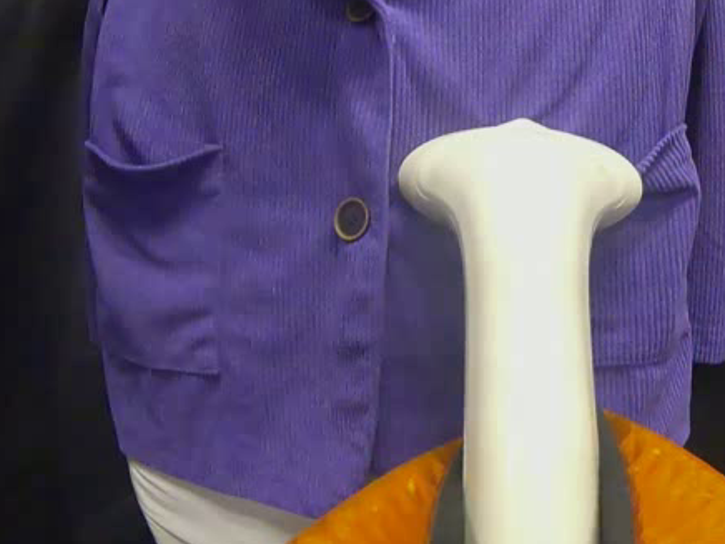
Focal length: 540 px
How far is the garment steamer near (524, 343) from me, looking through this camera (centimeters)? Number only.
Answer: 12.6
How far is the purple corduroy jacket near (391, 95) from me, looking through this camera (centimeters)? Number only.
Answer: 25.8
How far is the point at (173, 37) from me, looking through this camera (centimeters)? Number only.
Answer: 30.3
